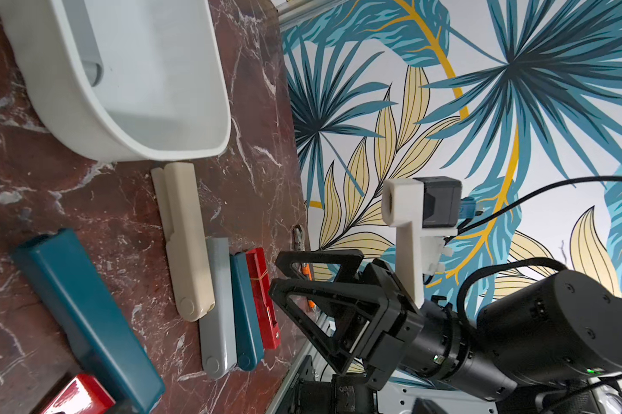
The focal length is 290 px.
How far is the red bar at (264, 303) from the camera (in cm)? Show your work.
Real span ≈ 14.5 cm
Opposite edges: (254, 248), (273, 349)
Span in pixels = √((273 − 254)² + (349 − 248)²) = 103 px
Distance from the camera = focal length × real span ÷ span in pixels = 290 × 14.5 ÷ 103 = 40.8 cm
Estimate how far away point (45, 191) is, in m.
0.19
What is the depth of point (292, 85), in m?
0.77
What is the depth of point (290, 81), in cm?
76.9
